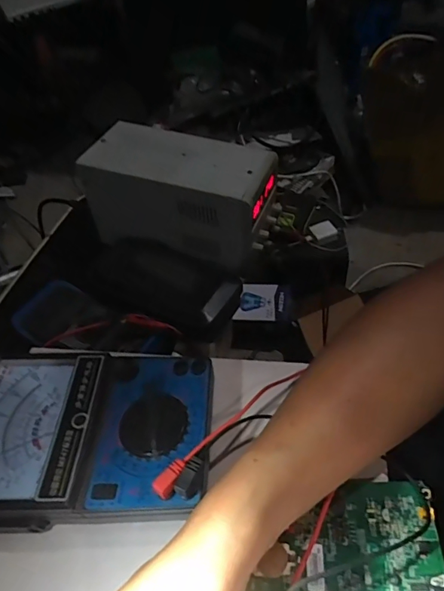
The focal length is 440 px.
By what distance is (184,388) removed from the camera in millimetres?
319

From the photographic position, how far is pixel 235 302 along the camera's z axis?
59.1cm

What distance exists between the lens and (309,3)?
1.240 metres

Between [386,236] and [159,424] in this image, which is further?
[386,236]

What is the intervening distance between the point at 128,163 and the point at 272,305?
407mm

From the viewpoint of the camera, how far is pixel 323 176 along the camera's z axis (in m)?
1.059

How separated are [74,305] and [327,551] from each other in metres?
0.460

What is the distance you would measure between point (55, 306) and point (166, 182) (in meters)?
0.225

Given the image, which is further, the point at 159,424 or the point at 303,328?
the point at 303,328

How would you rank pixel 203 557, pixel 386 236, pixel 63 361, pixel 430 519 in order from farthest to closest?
pixel 386 236
pixel 63 361
pixel 430 519
pixel 203 557

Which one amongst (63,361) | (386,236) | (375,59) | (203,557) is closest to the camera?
(203,557)

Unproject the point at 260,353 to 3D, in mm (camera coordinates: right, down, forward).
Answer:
(83, 123, 937)

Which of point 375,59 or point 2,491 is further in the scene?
point 375,59

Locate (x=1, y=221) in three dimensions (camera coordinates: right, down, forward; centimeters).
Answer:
(-63.9, -21.6, 133.0)

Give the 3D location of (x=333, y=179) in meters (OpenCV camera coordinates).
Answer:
(0.272, -0.284, 1.066)

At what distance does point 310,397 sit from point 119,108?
61.19 inches

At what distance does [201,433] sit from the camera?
29.4 cm

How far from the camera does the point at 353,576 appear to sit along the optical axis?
0.839 feet

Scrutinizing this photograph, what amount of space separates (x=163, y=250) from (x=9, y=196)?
1.020 m

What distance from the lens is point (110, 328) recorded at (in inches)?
22.94

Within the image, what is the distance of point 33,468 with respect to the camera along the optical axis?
289 mm

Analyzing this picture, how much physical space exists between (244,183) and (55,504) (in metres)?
0.445

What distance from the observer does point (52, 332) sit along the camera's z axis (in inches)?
23.59
